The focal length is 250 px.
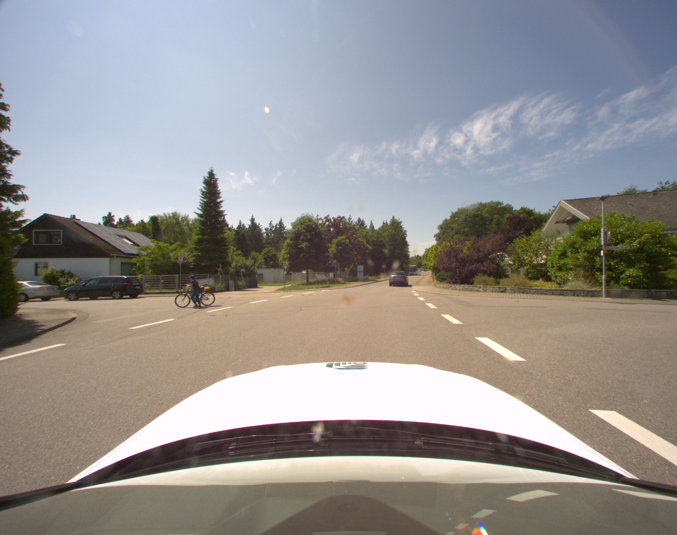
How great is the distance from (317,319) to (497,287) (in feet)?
45.0

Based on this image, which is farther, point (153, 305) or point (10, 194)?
point (153, 305)

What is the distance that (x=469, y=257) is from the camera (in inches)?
833

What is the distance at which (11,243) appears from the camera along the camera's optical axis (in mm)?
8000

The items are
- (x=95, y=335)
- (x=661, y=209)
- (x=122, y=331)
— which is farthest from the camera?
(x=661, y=209)

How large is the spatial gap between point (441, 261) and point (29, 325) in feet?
80.3

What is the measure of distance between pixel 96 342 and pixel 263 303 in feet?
23.6

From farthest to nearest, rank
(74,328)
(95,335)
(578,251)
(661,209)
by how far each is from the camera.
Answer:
(661,209), (578,251), (74,328), (95,335)

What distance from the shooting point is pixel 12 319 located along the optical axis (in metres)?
8.96

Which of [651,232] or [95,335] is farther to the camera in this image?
[651,232]

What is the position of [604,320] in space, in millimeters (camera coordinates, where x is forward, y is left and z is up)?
(7167, -7385, -1509)

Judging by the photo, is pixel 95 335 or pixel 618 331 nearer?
pixel 618 331

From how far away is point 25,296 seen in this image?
31.9 ft

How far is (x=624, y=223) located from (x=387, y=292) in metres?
14.0

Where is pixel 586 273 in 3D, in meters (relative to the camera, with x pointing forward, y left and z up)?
(15.25, -14.63, -0.43)

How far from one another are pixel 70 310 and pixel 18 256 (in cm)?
458

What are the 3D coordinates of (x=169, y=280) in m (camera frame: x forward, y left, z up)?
(26.80, 18.35, -1.51)

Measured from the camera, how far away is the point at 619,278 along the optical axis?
45.2ft

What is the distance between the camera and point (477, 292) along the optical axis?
16703 mm

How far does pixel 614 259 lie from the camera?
47.7 feet

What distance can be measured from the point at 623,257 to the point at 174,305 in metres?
23.9

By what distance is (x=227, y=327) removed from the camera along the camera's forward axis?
7.05 meters

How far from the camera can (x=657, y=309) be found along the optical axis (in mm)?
8948
